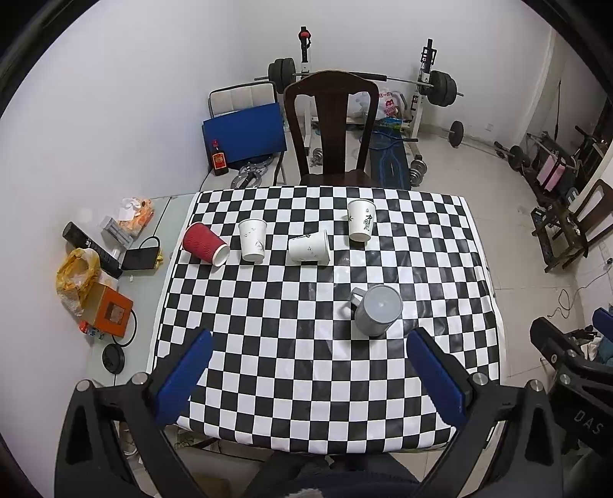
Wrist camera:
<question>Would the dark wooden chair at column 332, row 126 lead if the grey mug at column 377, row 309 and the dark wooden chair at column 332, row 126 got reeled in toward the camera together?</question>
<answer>no</answer>
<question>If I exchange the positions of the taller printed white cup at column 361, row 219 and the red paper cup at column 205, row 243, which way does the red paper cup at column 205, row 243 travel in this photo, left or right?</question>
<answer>right</answer>
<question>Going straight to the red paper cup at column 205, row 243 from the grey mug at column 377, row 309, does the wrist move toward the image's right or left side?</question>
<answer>left</answer>
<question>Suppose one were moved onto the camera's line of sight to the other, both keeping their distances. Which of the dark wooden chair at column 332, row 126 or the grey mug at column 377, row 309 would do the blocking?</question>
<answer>the grey mug</answer>
